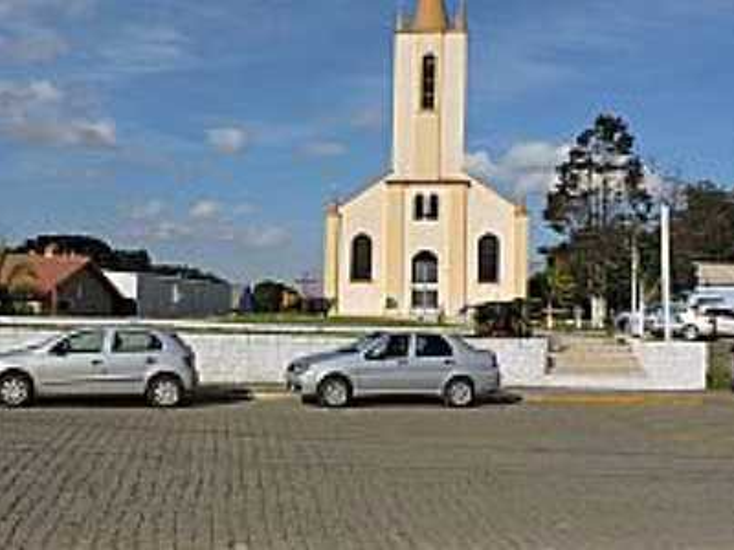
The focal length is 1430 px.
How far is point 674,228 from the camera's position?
2981 inches

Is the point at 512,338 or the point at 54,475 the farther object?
the point at 512,338

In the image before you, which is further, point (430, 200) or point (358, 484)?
point (430, 200)

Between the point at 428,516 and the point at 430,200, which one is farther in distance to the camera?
the point at 430,200

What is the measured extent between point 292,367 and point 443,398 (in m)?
2.95

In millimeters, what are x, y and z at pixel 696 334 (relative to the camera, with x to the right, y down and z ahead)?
(11753, 2130, 51443)

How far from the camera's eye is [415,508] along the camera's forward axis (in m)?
12.2

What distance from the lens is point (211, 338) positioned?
30429mm

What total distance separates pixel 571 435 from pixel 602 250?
4167 centimetres

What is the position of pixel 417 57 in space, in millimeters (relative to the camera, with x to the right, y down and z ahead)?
(2439, -10522, 69202)

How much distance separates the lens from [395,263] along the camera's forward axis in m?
68.3

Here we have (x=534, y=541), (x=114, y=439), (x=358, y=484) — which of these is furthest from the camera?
(x=114, y=439)

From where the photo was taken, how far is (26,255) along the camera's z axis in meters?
78.4

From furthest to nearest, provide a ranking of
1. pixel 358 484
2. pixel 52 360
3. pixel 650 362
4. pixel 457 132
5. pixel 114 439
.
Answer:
1. pixel 457 132
2. pixel 650 362
3. pixel 52 360
4. pixel 114 439
5. pixel 358 484

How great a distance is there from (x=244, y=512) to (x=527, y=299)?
2019 inches

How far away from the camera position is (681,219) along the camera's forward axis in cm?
7914

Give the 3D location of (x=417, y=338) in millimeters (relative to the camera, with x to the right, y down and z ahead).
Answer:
(899, 1130, 25520)

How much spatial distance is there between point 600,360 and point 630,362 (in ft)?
2.35

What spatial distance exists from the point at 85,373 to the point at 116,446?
679 centimetres

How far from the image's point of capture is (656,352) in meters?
31.3

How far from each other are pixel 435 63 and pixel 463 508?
58.4m

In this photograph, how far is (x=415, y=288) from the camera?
68572 millimetres

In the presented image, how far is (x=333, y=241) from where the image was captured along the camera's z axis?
68.9 meters
